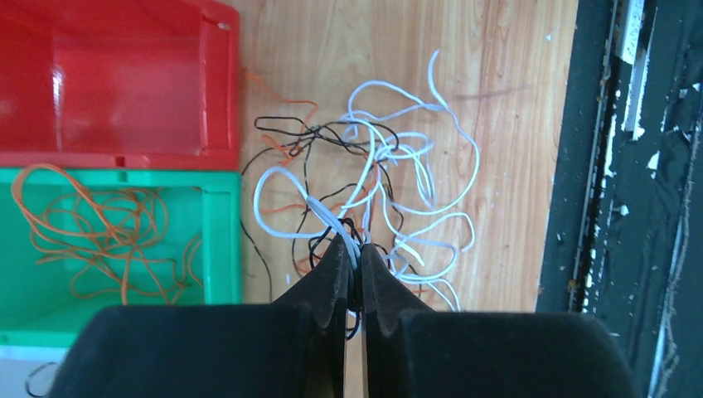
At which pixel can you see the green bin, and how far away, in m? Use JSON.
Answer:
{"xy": [220, 249], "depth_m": 0.268}

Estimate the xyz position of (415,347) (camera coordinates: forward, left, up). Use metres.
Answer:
(0.034, -0.005, -0.014)

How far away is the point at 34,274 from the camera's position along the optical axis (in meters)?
0.28

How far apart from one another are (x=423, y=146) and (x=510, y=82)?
8.5cm

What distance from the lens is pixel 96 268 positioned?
1.011 feet

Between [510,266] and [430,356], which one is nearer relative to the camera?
[430,356]

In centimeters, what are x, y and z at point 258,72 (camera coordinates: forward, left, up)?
(29.4, 8.2, 10.7)

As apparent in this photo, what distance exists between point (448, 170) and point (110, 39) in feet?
0.98

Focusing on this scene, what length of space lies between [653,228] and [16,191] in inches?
18.06

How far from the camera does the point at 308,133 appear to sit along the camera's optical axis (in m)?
0.30

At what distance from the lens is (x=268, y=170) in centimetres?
30.0

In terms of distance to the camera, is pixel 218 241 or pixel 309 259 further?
pixel 309 259

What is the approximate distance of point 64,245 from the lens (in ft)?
0.98

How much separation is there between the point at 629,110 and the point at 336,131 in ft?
0.77

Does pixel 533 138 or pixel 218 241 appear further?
pixel 533 138

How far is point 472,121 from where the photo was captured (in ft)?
0.95

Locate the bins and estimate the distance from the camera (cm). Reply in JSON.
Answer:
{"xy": [125, 157], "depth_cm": 22.5}

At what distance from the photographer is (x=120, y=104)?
0.30m

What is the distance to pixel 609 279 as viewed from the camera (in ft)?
0.97
